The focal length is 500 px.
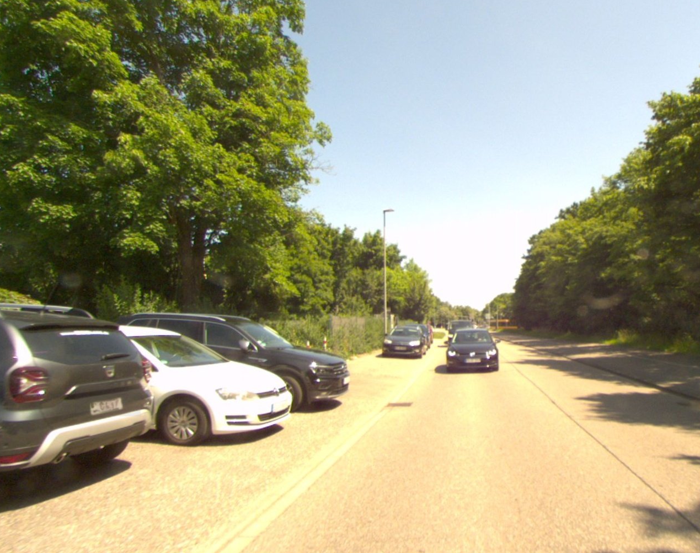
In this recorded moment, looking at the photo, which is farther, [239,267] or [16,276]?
[16,276]

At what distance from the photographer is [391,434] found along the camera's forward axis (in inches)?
308

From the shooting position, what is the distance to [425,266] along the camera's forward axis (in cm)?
7041

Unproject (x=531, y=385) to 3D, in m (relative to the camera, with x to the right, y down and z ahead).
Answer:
(4.73, 2.78, 12.08)

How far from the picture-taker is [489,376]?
1457 cm

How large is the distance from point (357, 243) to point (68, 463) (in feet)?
192

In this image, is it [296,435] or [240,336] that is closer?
[296,435]

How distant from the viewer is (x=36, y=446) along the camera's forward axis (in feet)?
15.0

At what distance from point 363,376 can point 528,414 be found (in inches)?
317

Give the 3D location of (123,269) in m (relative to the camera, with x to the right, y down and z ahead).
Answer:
(-7.23, -0.10, 19.65)

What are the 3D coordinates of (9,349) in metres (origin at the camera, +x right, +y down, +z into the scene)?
(-2.60, 0.63, 4.78)

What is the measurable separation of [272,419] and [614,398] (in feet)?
23.8

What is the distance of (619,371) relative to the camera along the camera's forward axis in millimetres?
14461

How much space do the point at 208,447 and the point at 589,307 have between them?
37.6 m

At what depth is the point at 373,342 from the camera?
26.0m

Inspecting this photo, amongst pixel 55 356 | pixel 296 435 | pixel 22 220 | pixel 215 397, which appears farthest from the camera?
pixel 22 220

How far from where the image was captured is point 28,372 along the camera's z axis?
191 inches

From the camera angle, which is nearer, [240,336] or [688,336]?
[240,336]

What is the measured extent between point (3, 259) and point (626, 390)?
2039 cm

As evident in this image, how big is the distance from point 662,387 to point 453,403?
5.44m

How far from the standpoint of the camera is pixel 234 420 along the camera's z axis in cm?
672

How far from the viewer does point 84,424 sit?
201 inches

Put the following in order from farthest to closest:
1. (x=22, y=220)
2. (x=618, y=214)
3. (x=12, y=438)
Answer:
(x=618, y=214), (x=22, y=220), (x=12, y=438)
